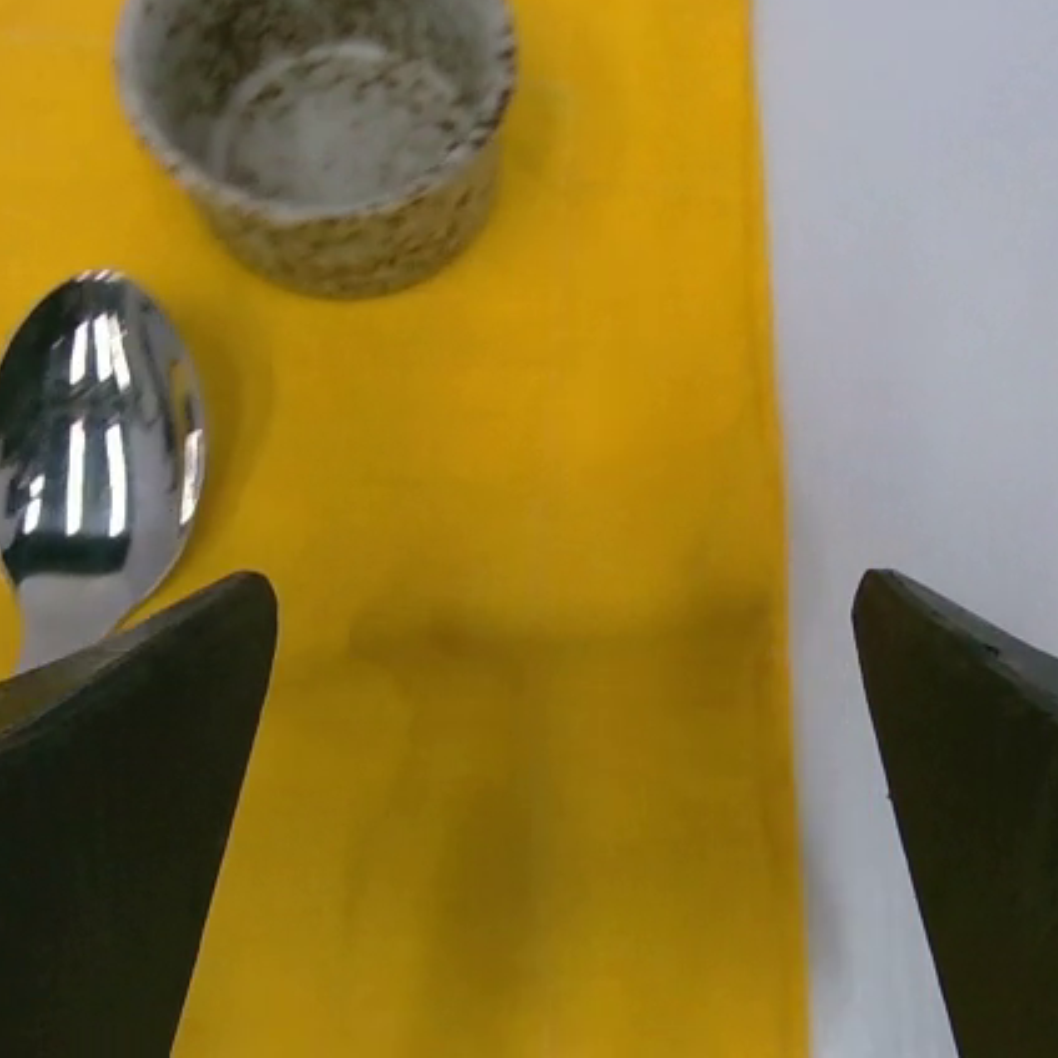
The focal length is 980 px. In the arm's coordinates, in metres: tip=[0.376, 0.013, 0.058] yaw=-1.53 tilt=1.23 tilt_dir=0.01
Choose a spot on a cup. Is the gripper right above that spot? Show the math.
Cup: at (320, 91)
Spot straight below the gripper: (551, 645)
Offset right in the image: about -0.053 m
Offset up in the image: about 0.117 m
Image right, in the arm's axes = (cos(yaw), sin(yaw)) = (cos(-1.53), sin(-1.53)) = (0.041, -0.999)
Image up, in the arm's axes = (-sin(yaw), cos(yaw)) = (0.999, 0.041)
Move = offset right * image right + offset up * image up = -0.053 * (0.041, -0.999) + 0.117 * (0.999, 0.041) = (0.115, 0.058) m
New position = tip + move = (0.376, 0.013) + (0.115, 0.058) = (0.491, 0.071) m
Length of the move = sqrt(0.115^2 + 0.058^2) = 0.129 m
Lined up (within 0.02 m)? 0.129 >= 0.02, so no
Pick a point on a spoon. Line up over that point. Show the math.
Spoon: at (93, 455)
Spot straight below the gripper: (551, 645)
Offset right in the image: about -0.082 m
Offset up in the image: about 0.028 m
Image right, in the arm's axes = (cos(yaw), sin(yaw)) = (cos(-1.53), sin(-1.53)) = (0.041, -0.999)
Image up, in the arm's axes = (-sin(yaw), cos(yaw)) = (0.999, 0.041)
Move = offset right * image right + offset up * image up = -0.082 * (0.041, -0.999) + 0.028 * (0.999, 0.041) = (0.025, 0.083) m
New position = tip + move = (0.376, 0.013) + (0.025, 0.083) = (0.401, 0.096) m
Length of the move = sqrt(0.025^2 + 0.083^2) = 0.087 m
Lined up before the move (within 0.02 m)? 0.087 >= 0.02, so no
